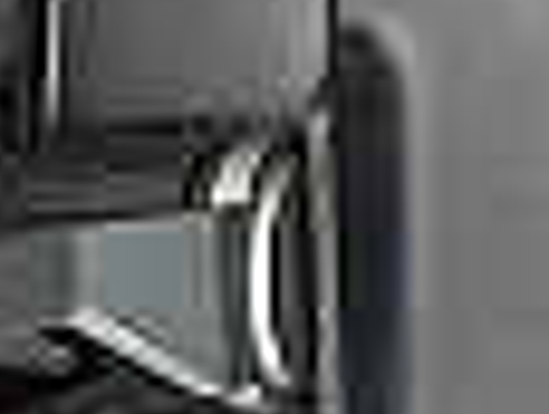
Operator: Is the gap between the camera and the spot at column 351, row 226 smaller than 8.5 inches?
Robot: Nope
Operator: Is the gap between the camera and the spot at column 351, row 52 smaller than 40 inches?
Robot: Yep
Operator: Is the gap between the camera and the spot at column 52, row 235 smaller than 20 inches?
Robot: Yep
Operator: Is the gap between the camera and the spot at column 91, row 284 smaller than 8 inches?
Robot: Nope
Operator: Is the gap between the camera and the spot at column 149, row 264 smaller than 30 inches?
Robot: Yep
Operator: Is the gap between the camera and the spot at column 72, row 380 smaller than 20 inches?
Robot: Yep
